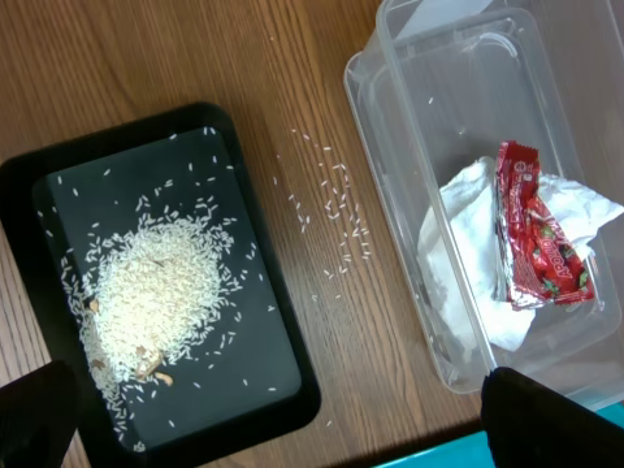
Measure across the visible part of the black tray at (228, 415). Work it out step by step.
Real size ≈ 19.2 cm
Edge pixels: (41, 332), (274, 256)
Apparent size = √((274 − 41)² + (332 − 256)²) = 245 px
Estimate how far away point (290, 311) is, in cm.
37.0
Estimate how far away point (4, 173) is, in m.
0.310
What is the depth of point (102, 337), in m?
0.354
